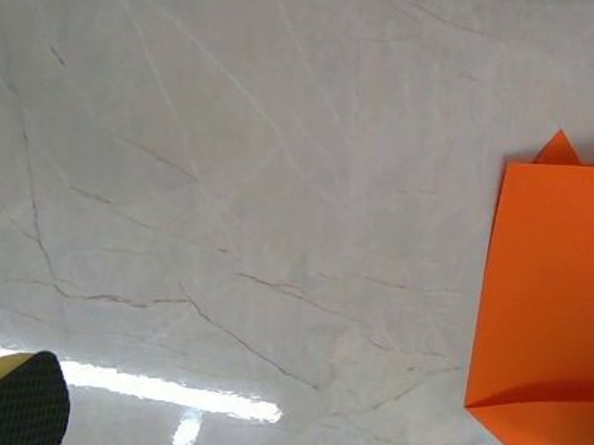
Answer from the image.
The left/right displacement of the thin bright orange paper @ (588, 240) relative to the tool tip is 3.9in right.
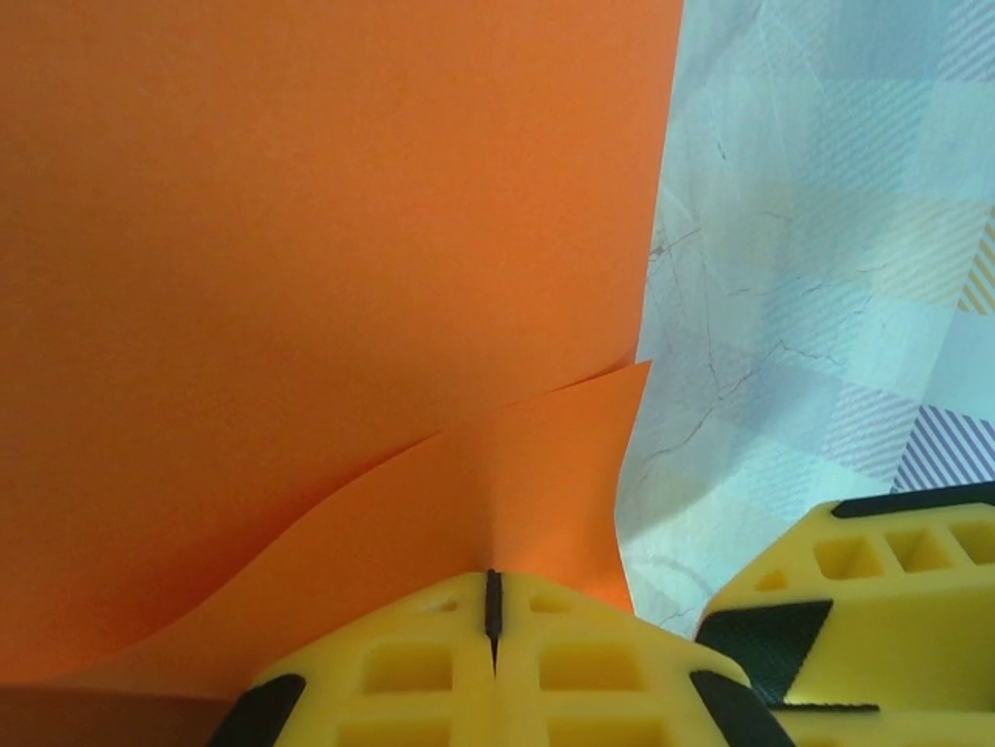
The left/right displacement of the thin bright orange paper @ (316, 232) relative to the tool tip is 0.7in left.
